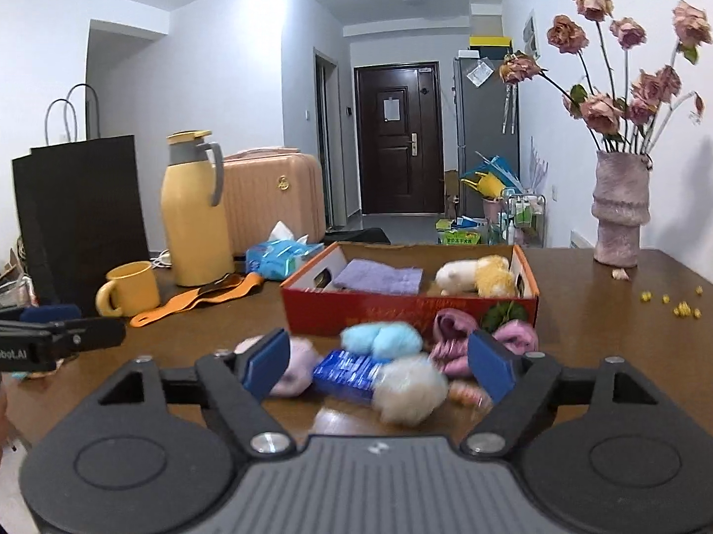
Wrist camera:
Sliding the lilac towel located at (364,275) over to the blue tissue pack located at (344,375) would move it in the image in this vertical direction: down.
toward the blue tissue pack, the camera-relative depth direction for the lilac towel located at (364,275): closer
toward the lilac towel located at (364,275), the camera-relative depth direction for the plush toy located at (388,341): farther
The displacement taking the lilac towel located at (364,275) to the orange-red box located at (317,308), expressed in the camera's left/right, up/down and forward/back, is 2 in to the left, 1 in down and 6 in back.
